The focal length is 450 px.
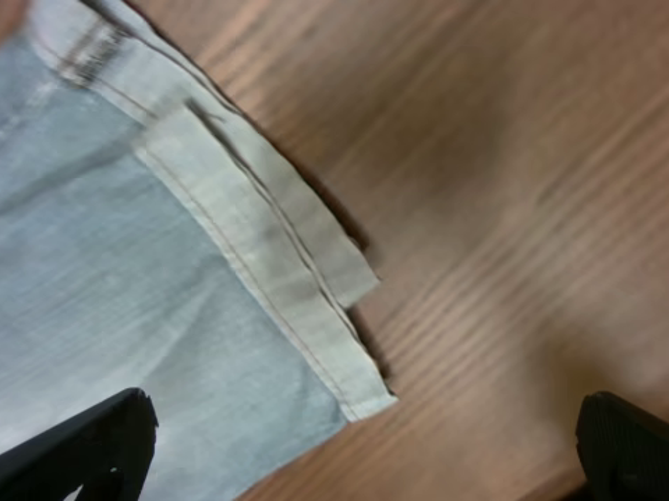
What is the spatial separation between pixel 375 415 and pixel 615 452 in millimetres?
225

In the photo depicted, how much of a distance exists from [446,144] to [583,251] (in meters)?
0.10

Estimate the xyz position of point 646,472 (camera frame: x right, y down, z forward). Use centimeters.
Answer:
(5.1, 3.7, 7.0)

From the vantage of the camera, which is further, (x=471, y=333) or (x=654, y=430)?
(x=471, y=333)

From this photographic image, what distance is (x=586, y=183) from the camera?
22.5 cm

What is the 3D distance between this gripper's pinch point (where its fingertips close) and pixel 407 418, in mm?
214

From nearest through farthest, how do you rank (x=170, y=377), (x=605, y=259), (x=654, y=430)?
(x=654, y=430) < (x=605, y=259) < (x=170, y=377)

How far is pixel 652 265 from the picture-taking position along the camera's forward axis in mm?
242

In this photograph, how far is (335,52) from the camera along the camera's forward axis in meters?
0.21

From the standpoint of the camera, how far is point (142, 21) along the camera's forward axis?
0.20 metres

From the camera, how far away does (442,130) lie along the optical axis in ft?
0.71

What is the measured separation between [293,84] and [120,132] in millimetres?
88

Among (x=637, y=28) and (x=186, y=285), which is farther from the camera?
(x=186, y=285)

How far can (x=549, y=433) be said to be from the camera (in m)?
0.29

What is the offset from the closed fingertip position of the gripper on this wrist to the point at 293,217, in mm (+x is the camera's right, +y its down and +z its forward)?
(-26, -51, 132)

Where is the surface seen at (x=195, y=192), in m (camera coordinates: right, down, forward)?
(-0.066, -0.028, 0.222)

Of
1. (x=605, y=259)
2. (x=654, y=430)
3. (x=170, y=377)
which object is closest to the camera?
(x=654, y=430)

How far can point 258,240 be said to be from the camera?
0.23m

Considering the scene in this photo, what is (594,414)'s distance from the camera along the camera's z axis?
86mm

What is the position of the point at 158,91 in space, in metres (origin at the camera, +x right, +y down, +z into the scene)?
(-0.081, -0.074, 0.215)

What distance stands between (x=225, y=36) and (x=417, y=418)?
9.65 inches

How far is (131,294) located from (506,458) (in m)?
0.26

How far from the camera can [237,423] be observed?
278 millimetres

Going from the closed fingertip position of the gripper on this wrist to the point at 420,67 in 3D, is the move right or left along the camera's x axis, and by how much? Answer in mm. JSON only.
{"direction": "right", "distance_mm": 34}

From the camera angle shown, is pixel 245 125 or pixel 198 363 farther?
pixel 198 363

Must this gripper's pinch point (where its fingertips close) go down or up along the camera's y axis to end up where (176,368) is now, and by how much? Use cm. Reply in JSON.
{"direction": "down", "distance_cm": 3.4}

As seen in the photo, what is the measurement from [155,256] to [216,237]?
4.1 centimetres
